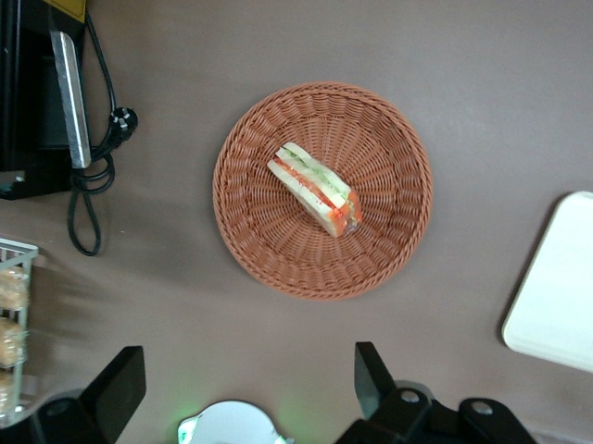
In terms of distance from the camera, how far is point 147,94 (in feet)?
1.669

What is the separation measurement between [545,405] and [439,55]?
0.595 meters

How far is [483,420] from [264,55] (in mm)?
503

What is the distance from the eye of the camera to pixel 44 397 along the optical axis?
619 mm

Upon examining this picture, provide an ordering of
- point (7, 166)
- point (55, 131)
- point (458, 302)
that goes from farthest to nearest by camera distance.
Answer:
point (458, 302), point (55, 131), point (7, 166)

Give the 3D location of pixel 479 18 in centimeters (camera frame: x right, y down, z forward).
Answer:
(24.3, -28.1, 48.0)

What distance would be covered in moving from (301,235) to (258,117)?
179mm

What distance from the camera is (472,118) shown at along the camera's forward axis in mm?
508

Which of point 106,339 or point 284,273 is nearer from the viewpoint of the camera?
point 284,273

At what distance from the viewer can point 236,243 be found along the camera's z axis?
500 mm

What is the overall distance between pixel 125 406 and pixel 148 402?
0.578 m

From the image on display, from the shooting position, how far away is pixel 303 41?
490mm

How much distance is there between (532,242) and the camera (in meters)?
0.546

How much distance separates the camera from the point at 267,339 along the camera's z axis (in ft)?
1.932

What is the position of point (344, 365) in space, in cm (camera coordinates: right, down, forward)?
(7.5, 23.2, 59.7)

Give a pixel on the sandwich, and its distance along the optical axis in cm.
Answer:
(315, 187), 43.2 cm

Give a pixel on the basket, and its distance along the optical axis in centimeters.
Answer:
(389, 245), 51.7 centimeters

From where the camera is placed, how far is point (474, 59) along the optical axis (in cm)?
49.1

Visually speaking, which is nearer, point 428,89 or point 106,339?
point 428,89
